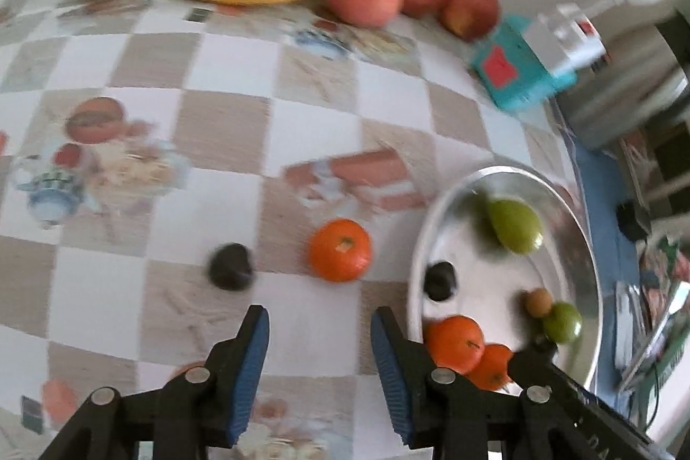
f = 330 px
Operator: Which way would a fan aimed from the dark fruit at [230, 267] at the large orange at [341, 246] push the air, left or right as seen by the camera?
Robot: right
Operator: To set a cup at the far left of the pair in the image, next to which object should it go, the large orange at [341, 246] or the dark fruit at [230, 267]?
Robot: the dark fruit
